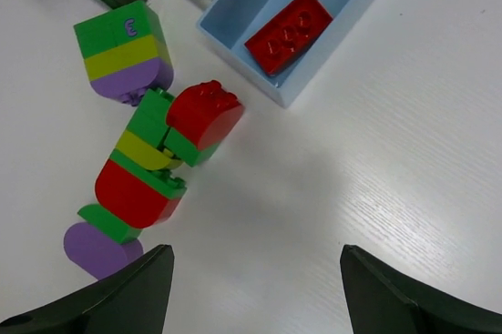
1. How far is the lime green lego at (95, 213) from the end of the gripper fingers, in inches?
Around 8.3 in.
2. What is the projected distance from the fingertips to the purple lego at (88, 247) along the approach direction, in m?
Around 0.092 m.
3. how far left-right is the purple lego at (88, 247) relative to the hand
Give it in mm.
Left 146 mm.
